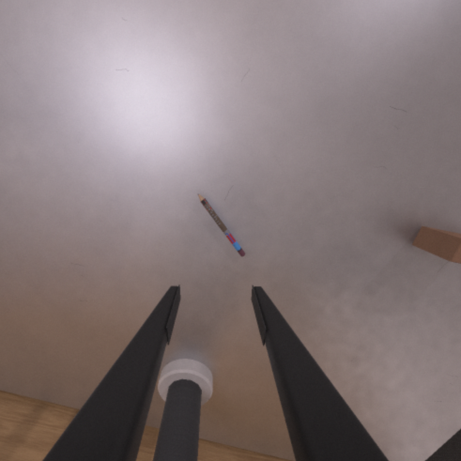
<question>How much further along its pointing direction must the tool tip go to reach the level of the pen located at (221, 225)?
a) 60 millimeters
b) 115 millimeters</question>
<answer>b</answer>
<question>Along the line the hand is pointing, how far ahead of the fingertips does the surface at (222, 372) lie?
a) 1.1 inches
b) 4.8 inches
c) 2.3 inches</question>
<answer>b</answer>
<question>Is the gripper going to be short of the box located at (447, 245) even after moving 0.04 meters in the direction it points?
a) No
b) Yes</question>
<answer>b</answer>
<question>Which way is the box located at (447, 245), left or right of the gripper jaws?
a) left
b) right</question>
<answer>b</answer>
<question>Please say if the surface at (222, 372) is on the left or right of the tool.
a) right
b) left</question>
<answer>a</answer>
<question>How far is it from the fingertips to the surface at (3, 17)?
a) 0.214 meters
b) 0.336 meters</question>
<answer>b</answer>
